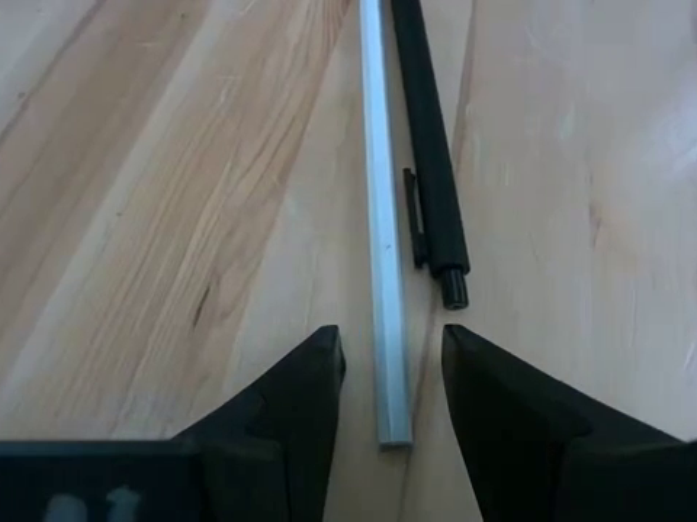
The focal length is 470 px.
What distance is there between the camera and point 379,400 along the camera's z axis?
0.099m

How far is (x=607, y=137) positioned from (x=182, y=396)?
0.134 meters

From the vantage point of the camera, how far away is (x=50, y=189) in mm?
110

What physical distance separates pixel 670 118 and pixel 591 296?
0.232 ft

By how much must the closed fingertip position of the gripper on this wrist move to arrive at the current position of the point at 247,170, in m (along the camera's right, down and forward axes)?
(-0.034, -0.043, 0.009)

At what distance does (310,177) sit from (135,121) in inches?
1.87

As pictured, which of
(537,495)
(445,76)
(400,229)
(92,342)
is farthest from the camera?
(445,76)

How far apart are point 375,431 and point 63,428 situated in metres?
0.062

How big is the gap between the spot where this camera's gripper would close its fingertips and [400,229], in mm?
29

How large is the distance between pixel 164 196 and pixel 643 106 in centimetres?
14.2

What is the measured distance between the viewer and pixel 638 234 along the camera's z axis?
0.125 meters

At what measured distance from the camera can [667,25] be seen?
0.532 feet

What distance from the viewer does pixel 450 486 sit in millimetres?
94

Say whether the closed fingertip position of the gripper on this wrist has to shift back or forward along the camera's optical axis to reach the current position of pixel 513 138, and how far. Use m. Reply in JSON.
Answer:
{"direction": "forward", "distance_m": 0.023}

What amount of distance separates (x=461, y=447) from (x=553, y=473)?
0.034 m

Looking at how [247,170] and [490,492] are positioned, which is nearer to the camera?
[490,492]

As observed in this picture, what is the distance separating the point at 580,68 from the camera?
148mm

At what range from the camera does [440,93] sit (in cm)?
13.7

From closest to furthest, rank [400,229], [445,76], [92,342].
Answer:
1. [92,342]
2. [400,229]
3. [445,76]

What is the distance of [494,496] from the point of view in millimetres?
78

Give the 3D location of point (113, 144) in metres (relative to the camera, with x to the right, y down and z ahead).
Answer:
(-0.059, -0.029, 0.117)

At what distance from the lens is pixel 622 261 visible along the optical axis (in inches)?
4.75

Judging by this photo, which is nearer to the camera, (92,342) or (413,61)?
(92,342)

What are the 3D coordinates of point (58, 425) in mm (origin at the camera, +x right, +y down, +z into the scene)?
(-57, 32, 90)

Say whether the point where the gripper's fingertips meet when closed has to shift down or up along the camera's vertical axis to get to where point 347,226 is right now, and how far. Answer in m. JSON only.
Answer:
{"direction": "up", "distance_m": 0.029}

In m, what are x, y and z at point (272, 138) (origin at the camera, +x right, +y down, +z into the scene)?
(-0.020, -0.032, 0.123)

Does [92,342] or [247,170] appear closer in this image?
[92,342]
